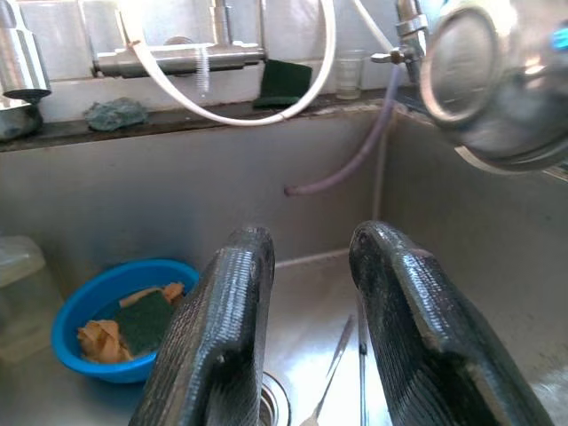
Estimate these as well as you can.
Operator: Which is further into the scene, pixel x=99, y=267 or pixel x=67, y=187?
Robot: pixel x=99, y=267
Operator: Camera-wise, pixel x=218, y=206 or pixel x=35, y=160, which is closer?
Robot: pixel x=35, y=160
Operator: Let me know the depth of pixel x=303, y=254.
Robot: 532 millimeters
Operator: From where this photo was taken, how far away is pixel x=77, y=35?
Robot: 376 millimeters
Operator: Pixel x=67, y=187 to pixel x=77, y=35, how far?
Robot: 164 millimeters
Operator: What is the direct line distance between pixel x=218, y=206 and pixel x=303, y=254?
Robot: 153 millimeters
